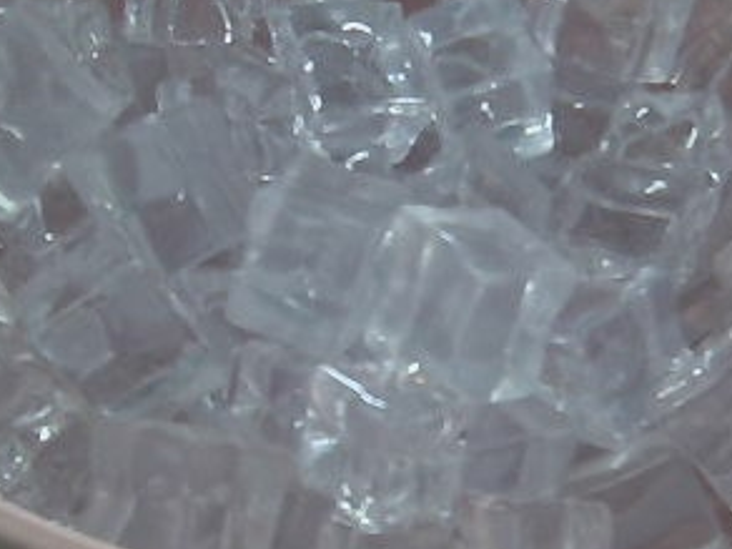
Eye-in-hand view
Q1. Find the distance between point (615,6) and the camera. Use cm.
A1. 22.5 centimeters

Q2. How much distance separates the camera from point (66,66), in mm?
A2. 192 millimeters

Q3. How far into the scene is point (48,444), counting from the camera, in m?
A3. 0.160 meters

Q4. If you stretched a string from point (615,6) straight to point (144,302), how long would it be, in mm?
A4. 109 millimeters

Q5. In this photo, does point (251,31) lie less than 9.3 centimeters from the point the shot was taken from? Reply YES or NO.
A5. NO

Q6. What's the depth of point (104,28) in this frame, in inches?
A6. 8.2 inches

